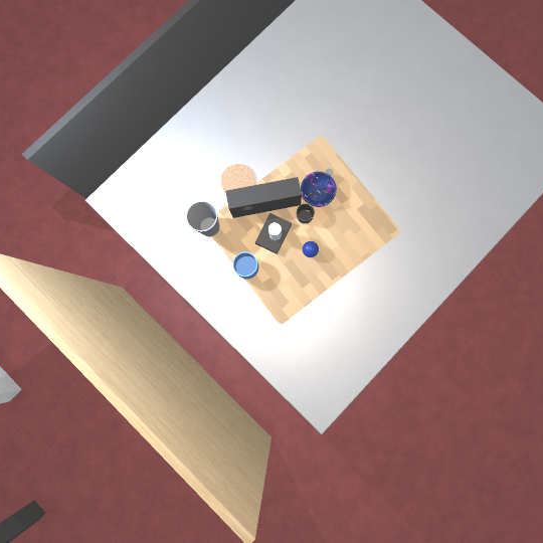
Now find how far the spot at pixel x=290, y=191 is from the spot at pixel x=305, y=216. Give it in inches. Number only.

4.2

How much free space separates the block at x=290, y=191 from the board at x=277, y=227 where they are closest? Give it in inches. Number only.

0.4

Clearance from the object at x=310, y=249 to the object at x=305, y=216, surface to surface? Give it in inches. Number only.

1.9

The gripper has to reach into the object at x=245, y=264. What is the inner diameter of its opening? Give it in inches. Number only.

2.2

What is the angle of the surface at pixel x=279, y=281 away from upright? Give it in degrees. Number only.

90

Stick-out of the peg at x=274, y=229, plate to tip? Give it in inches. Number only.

2.5

